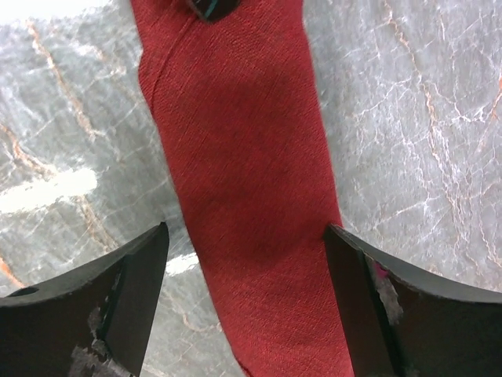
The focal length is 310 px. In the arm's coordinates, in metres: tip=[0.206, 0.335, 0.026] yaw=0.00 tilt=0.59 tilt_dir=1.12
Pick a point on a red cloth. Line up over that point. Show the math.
Red cloth: pixel (227, 86)
Where the gripper would land: (245, 232)
Error right in the image ≈ -0.006 m
Error up in the image ≈ 0.068 m
Image right, in the arm's axes = (cos(yaw), sin(yaw)) = (cos(0.00), sin(0.00)) = (1.000, 0.000)
Image up, in the arm's axes = (-sin(yaw), cos(yaw)) = (0.000, 1.000)
Move = error right × image right + error up × image up = -0.006 × (1.000, 0.000) + 0.068 × (0.000, 1.000) = (-0.006, 0.068) m
Goal = tip + move = (0.206, 0.335) + (-0.006, 0.068) = (0.200, 0.403) m
Length of the move = √((-0.006)² + 0.068²) = 0.068 m
Lined up before moving (within 0.02 m)? 0.068 ≥ 0.02, so no
